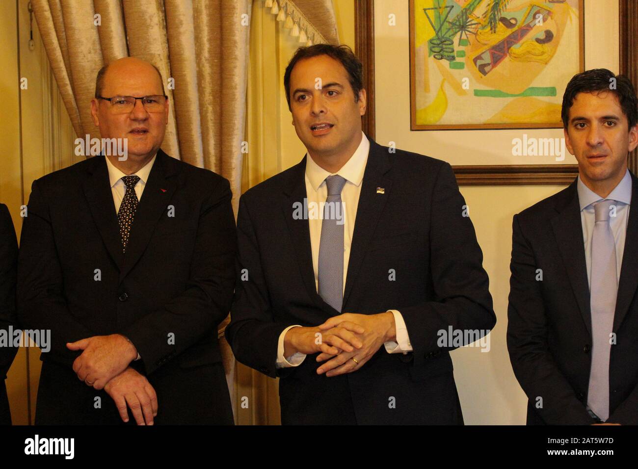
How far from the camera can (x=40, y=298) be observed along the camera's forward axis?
2613 millimetres

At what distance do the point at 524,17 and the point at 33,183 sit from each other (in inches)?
92.4

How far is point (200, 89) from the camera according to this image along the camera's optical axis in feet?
11.6

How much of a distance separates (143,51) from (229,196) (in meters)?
1.07

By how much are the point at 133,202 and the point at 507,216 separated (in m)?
1.78

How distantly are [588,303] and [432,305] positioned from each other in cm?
56

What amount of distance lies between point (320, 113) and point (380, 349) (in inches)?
34.6

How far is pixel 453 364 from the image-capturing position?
3.52 m

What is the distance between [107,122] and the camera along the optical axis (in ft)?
9.26

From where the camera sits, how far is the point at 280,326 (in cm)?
246

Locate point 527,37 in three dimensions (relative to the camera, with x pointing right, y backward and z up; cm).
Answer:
(100, -338, 95)

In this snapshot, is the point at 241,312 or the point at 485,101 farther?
the point at 485,101

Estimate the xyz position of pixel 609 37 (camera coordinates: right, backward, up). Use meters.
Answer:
(1.37, -3.33, 0.93)

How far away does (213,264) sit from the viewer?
271 centimetres

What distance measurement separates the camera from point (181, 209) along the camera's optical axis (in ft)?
9.09

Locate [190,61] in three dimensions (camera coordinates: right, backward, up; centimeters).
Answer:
(-63, -348, 85)

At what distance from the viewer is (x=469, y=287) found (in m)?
2.42

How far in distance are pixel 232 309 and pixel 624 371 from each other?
1.38 meters

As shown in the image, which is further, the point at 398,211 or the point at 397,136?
the point at 397,136

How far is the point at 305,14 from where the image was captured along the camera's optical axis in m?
3.46

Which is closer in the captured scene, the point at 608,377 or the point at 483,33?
the point at 608,377
